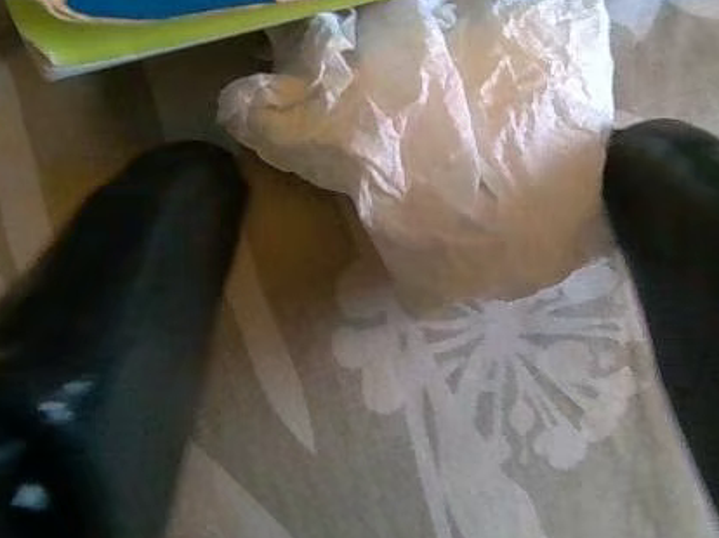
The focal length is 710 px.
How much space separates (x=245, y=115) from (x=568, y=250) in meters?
0.048

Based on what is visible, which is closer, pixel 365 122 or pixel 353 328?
pixel 365 122

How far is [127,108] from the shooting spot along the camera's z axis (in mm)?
99

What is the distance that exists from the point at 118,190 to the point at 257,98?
0.022 metres

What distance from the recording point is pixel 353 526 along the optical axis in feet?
0.362

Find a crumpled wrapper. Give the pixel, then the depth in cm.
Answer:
(440, 129), 8.8 cm

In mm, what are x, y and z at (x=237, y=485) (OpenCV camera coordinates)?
(-18, 32, 106)

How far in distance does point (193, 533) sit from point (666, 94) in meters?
0.108

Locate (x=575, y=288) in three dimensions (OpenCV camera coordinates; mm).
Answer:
(35, 3, 113)

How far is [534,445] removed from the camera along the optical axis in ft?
0.379

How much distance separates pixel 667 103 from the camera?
0.124m

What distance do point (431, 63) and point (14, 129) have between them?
5.8 centimetres

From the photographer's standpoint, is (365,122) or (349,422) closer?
(365,122)

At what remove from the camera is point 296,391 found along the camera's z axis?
10.7cm

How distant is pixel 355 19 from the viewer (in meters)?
0.088

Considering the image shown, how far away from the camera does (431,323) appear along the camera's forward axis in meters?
0.110

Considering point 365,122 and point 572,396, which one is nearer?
point 365,122

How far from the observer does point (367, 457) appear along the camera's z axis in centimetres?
11.0
